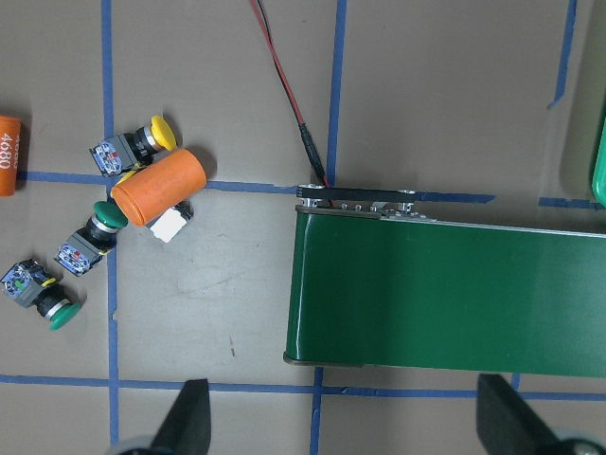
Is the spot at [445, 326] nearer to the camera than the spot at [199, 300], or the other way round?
the spot at [445, 326]
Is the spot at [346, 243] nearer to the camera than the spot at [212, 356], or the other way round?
the spot at [346, 243]
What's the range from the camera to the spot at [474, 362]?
roughly 44.3 cm
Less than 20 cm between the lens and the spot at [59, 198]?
nope
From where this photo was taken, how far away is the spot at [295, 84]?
roughly 46.7 cm
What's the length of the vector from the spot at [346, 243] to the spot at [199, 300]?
roughly 19.4 cm
